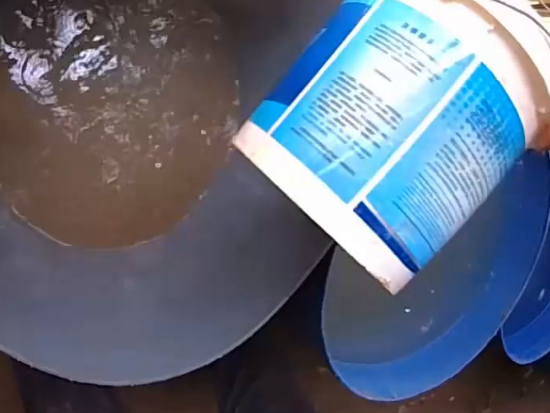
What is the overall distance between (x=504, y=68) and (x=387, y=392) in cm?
61.9

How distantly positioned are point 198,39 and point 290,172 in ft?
1.871

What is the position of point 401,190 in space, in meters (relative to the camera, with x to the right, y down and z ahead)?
(0.102, -0.011, 0.384)

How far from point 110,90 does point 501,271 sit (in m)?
0.917

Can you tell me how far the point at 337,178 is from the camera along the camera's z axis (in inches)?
15.12

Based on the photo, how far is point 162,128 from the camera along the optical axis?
0.872 metres

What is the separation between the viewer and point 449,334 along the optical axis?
96.9cm

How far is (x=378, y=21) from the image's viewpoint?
0.393m

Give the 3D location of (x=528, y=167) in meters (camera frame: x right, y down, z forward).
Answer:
(0.589, -0.068, 1.019)

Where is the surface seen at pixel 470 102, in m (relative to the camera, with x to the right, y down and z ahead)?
(0.165, -0.079, 0.376)

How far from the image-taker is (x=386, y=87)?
1.250 ft

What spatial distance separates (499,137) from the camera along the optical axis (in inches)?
15.58

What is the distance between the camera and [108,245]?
3.060ft

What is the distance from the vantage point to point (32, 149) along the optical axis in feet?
2.627

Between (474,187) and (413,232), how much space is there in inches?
2.82

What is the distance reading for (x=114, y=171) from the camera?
852 mm
